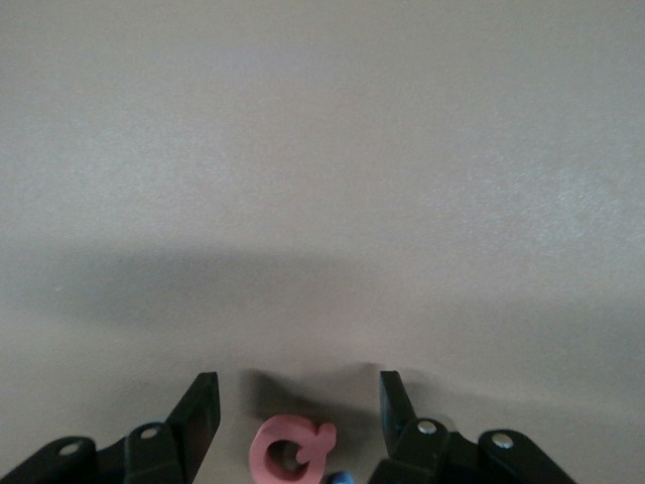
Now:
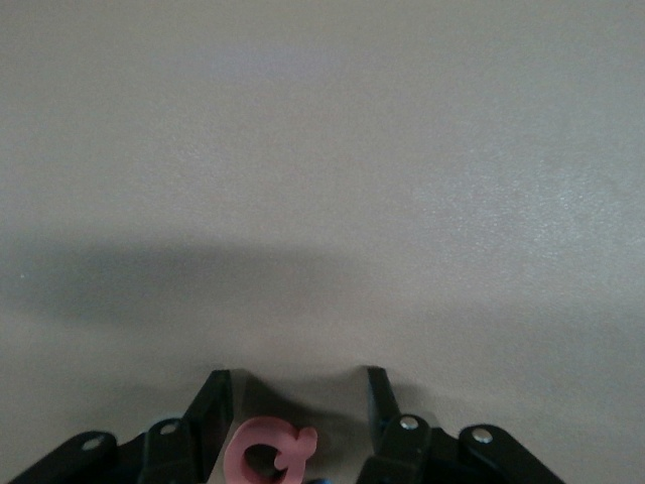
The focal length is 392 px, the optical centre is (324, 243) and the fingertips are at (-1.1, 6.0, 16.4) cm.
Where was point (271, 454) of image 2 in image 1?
[293, 449]
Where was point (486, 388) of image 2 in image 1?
[495, 382]
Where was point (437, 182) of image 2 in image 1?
[442, 187]
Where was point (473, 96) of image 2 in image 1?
[473, 104]
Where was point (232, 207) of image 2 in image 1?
[248, 218]
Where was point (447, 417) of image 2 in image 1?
[459, 411]
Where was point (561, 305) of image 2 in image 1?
[565, 300]
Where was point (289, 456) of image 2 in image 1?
[310, 451]
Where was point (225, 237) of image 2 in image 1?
[243, 247]
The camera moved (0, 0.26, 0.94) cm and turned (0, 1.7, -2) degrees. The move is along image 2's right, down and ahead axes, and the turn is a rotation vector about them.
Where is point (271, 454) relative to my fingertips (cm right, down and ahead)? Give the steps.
Same point in image 1: (293, 449)
Lens distortion: small
With the camera's turn undone = (293, 449) rotated by (0, -1.7, 2) degrees = (274, 448)
Disparity in y = 448 − 454 = -6 px, too small to triangulate
Depth ≈ 15.9 cm
Right of the camera = (x − centre x) × depth ÷ focal length = (271 − 324) × 15.9 ÷ 392 = -2.1 cm
Down from the camera = (y − centre y) × depth ÷ focal length = (454 − 243) × 15.9 ÷ 392 = 8.6 cm
Offset = (right, down, depth) − fingertips = (-2.1, 8.6, 15.9) − (-1.1, 6.0, 16.4) = (-1.0, 2.6, -0.5) cm
Between the fingers? no
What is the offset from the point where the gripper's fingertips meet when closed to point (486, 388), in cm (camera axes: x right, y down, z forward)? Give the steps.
Same point in image 1: (495, 382)
Lens distortion: small
With the camera's turn undone = (495, 382) rotated by (0, -1.7, 2) degrees = (476, 386)
Disparity in x = 476 − 486 = -10 px
Pixels from centre = 476 − 324 = 152 px
Depth = (focal length × move right − pixels from centre × move ahead) ÷ disparity = (392 × 0 − 152 × 0.94) ÷ (-10) = (0 − 142.88) ÷ (-10) = -142.88 ÷ (-10) = 14.3 cm
Right of the camera = (x − centre x) × depth ÷ focal length = (486 − 324) × 14.3 ÷ 392 = 5.9 cm
Down from the camera = (y − centre y) × depth ÷ focal length = (388 − 243) × 14.3 ÷ 392 = 5.3 cm
Offset = (right, down, depth) − fingertips = (5.9, 5.3, 14.3) − (-1.1, 6.0, 16.4) = (7.0, -0.7, -2.1) cm
Between the fingers? no
